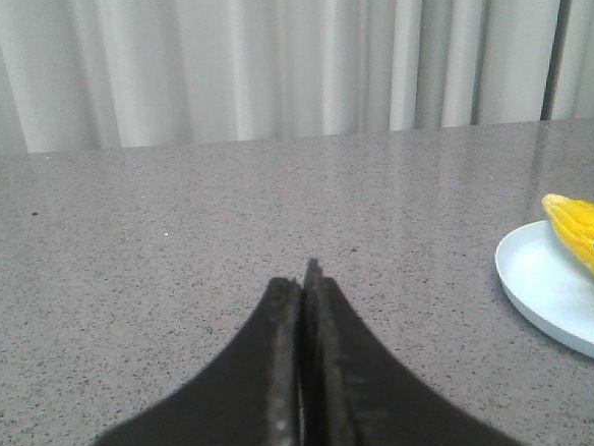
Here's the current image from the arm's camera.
The surface at <220, 21> is how far from the surface at <279, 271>?
Answer: roughly 16.2 inches
Estimate the camera's range to the surface at <30, 230>.
Answer: roughly 20.6 inches
how far away is the surface at <30, 230> from the surface at <109, 13>
Answer: roughly 12.2 inches
distance camera the surface at <109, 13>
Answer: roughly 25.6 inches
How much distance lies between the surface at <273, 16> and the surface at <410, 346>, point to point?
Answer: roughly 20.5 inches
what is distance of the surface at <101, 19> to the camera
Answer: roughly 25.9 inches
please estimate depth for the surface at <410, 346>
Answer: roughly 13.7 inches
